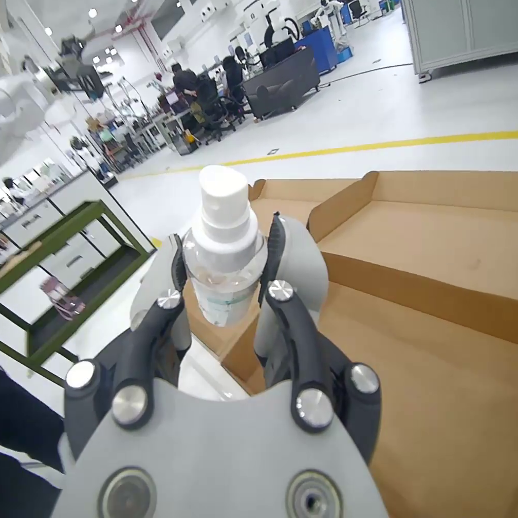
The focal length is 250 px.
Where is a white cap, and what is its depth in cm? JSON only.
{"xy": [225, 228], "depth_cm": 9.1}
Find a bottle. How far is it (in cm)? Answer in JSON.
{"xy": [225, 249], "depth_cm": 9.5}
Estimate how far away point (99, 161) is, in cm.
609.2
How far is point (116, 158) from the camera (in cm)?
635.8
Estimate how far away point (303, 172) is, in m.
1.996
